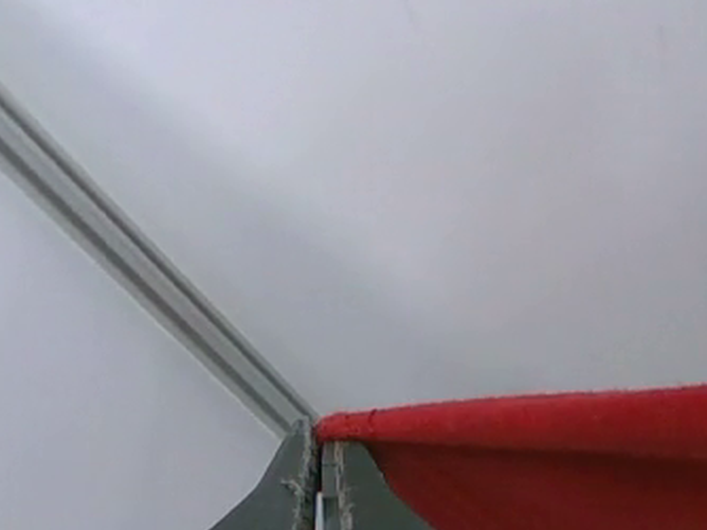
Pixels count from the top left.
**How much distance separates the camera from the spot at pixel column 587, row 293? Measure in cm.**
Approximately 64.2 cm

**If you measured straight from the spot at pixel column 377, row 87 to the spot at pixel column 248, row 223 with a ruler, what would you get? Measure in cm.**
Approximately 14.0 cm

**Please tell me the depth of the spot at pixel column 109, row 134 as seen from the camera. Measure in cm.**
Approximately 55.7 cm

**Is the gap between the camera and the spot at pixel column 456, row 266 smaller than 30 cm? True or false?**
False

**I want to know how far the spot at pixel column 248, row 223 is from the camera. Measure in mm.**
Approximately 603 mm

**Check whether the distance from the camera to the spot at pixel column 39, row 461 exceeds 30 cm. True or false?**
True

